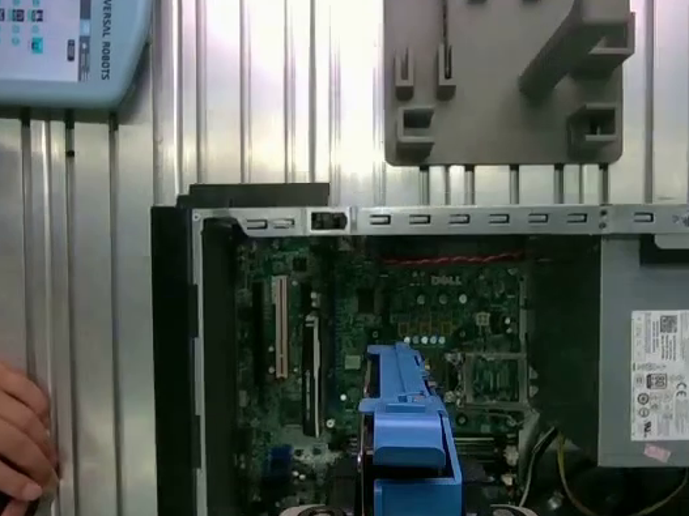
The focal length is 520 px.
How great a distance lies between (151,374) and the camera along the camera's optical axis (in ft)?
1.56

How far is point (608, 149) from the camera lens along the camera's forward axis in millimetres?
450

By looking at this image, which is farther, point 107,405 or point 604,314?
point 107,405

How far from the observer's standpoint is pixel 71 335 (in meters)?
0.48

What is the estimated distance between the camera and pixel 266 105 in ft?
1.55

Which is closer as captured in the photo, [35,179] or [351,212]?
[351,212]

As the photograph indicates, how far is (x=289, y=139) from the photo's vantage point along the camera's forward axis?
47.2 centimetres

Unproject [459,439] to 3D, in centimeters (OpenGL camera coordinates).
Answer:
(9.9, -15.6, -43.4)

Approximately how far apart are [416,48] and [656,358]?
0.32 m

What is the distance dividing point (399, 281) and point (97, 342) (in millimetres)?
280

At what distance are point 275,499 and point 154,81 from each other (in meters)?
0.39

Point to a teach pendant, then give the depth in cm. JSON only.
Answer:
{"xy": [46, 30], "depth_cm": 45.5}

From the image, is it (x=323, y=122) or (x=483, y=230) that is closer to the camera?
(x=483, y=230)

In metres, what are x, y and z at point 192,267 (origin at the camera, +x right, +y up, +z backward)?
(-0.086, -0.005, -0.299)

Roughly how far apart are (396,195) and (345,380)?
0.556ft

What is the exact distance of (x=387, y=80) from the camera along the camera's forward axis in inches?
18.05

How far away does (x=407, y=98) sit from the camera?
0.46 metres

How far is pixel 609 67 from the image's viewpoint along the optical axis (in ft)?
1.43

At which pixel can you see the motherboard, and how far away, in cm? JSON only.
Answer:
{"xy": [399, 331], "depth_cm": 43.7}
